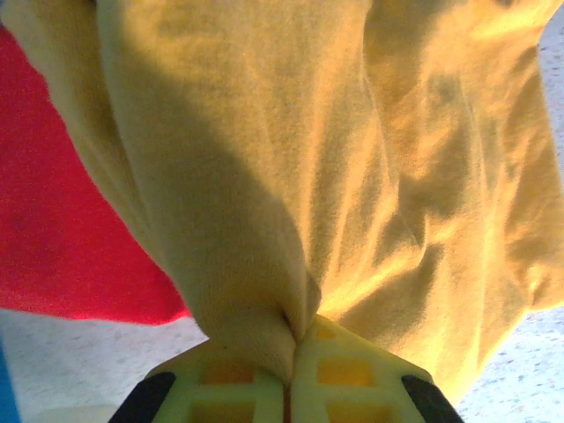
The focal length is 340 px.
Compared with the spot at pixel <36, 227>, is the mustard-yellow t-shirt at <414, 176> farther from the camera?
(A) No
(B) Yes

A

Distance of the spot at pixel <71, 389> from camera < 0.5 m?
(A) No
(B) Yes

B

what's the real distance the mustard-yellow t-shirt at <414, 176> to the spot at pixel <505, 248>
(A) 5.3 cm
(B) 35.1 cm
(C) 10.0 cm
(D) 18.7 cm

C

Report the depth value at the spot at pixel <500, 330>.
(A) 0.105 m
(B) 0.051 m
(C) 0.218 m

C

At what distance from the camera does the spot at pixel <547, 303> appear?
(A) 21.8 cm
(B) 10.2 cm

A

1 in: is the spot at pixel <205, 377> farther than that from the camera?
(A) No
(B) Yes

B

